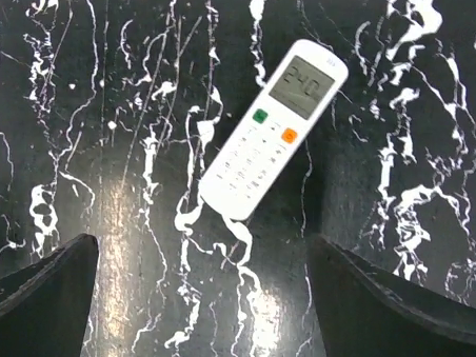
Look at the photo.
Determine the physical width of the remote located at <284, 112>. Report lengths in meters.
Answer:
0.046
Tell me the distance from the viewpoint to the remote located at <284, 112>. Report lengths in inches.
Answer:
12.2
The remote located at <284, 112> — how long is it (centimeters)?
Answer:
14.6
